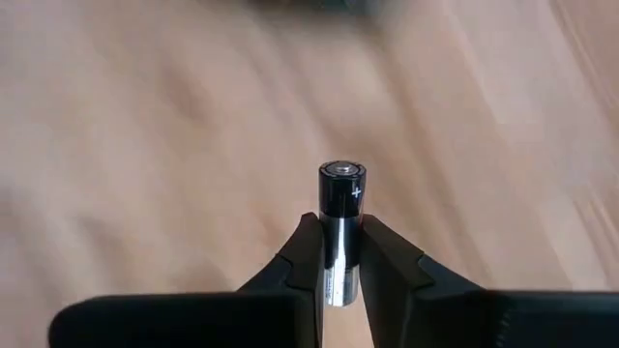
### distance point column 308, row 72 and point column 457, row 122
(in cm) Just the number.
8.3

### Checking: how far is point column 399, row 160 from point column 133, row 30? (in cm) Just the number.
17.5

### How far off is point column 133, row 30 from whoever took this picture? (in cm) Just the number.
18.8

### Would you say point column 399, row 160 sits under 13 centimetres away from the camera?
no

### Point column 362, row 195 — depth? (in cm) Just the number.
9.8

### Measure point column 18, row 323 to point column 310, row 35, straight line. (in cm) Just the number.
29.8

### In this picture, how far from the camera is point column 457, row 122? (in cm) Just the number.
16.2

